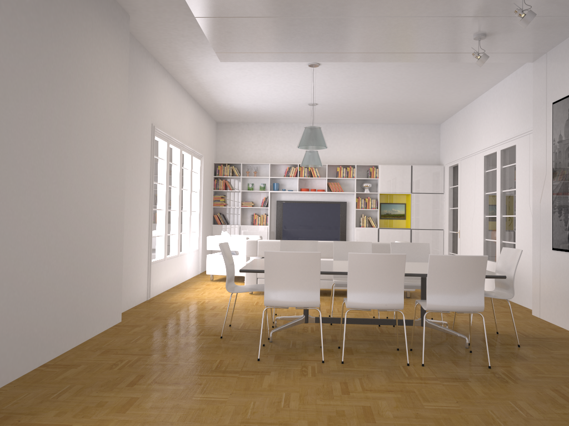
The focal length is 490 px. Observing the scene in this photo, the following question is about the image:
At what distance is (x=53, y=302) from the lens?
13.4ft

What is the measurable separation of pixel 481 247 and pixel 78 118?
7.11 m

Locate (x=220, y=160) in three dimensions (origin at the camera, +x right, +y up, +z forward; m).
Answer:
(-1.56, 1.04, 11.98)

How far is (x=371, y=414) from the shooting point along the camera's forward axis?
9.96 feet

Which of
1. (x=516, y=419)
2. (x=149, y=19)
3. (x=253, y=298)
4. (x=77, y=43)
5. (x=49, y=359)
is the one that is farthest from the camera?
(x=253, y=298)

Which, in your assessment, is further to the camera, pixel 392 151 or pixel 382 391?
pixel 392 151

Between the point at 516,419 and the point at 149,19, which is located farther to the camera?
the point at 149,19

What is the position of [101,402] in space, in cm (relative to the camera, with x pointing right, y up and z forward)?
(-117, -128, 314)

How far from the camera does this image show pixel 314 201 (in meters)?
11.7

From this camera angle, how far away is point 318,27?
17.9ft

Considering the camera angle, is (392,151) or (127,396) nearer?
(127,396)

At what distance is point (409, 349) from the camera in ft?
15.1

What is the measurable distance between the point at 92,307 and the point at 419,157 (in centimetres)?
885

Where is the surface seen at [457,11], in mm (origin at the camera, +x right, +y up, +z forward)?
(1751, 1933, 4984)

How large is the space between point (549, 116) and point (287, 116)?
6.10 metres

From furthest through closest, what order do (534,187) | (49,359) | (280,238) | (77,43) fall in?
(280,238)
(534,187)
(77,43)
(49,359)

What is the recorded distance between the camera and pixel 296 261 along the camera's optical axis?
13.4ft

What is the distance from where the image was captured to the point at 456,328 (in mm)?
5510

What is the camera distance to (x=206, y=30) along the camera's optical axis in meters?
5.61

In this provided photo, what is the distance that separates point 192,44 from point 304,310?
12.6 feet

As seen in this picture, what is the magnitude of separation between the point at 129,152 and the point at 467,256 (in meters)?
4.24

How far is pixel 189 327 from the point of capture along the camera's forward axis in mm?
5323

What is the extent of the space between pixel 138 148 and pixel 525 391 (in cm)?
517
